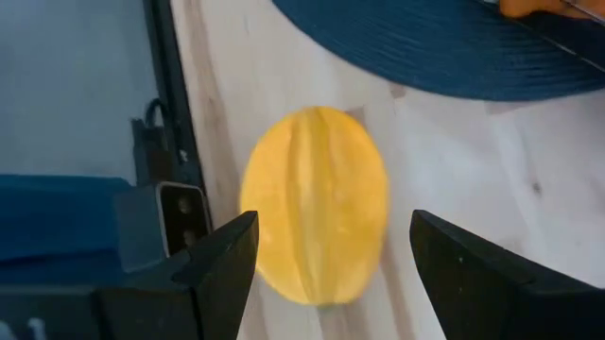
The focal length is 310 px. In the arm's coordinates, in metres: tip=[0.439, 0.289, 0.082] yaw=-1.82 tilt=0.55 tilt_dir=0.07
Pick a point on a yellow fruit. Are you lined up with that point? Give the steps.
Yellow fruit: pixel (315, 204)
Where the gripper would land: (341, 222)
Gap right in the image ≈ -0.011 m
Gap up in the image ≈ 0.007 m
Image right, in the arm's axes = (cos(yaw), sin(yaw)) = (cos(-1.82), sin(-1.82)) = (-0.247, -0.969)
Image up, in the arm's axes = (-sin(yaw), cos(yaw)) = (0.969, -0.247)
Move = gap right × image right + gap up × image up = -0.011 × (-0.247, -0.969) + 0.007 × (0.969, -0.247) = (0.009, 0.009) m
Goal = tip + move = (0.439, 0.289) + (0.009, 0.009) = (0.448, 0.298) m
Length of the move = √(0.009² + 0.009²) = 0.013 m
Lined up (within 0.02 m)? 0.013 < 0.02, so yes
